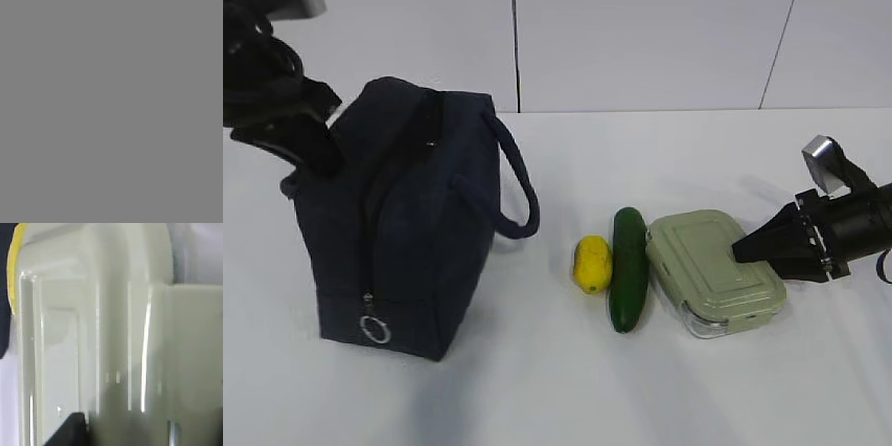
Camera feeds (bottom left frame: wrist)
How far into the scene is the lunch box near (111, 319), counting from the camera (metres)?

0.10 metres.

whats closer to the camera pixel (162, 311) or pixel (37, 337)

Pixel (162, 311).

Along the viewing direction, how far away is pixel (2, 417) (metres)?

0.41 metres.

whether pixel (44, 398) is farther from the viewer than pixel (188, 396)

Yes.

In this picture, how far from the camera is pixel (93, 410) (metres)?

0.10 metres.

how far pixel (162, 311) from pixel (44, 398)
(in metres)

0.07 metres.

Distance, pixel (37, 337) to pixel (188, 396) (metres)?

0.06 metres.

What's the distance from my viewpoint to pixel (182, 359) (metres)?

0.09 metres.

